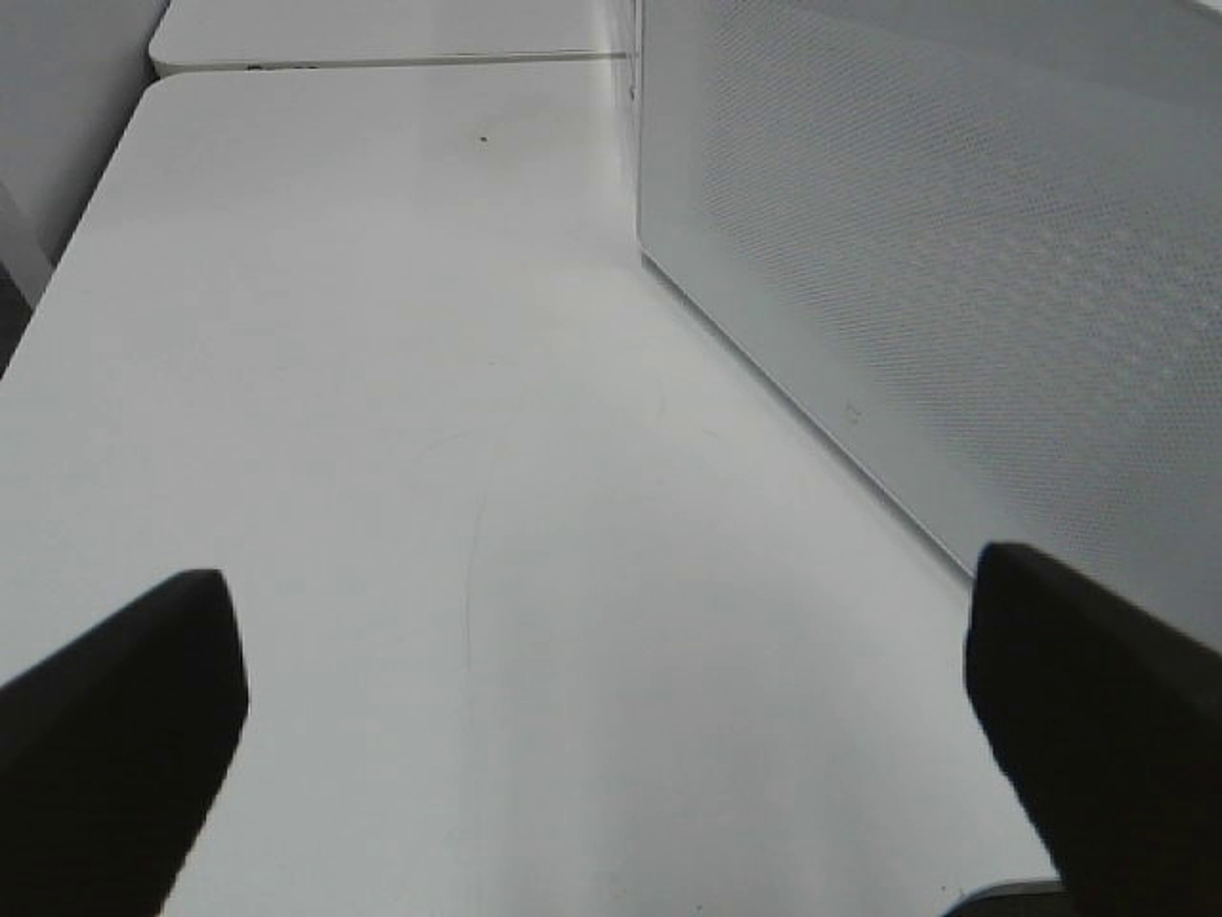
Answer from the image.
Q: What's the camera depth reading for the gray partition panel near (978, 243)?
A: approx. 325 millimetres
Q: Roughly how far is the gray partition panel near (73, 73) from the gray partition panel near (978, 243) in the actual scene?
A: approx. 612 millimetres
